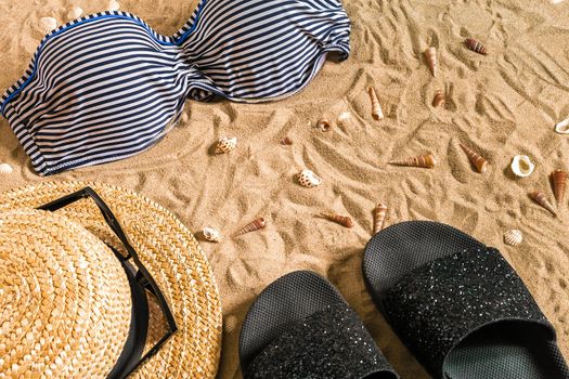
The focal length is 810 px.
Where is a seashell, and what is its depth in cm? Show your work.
Position in the image: (417, 161)
Endpoints: (389, 162), (436, 160)
Span in pixels = sqrt((436 - 389)**2 + (162 - 160)**2) = 47 px
Physical span ~ 3.9 cm
Distance = focal length * physical span / span in pixels = 810 * 3.9 / 47 = 67.2 cm
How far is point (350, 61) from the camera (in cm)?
75.8
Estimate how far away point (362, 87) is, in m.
0.736
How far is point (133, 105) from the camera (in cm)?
68.6
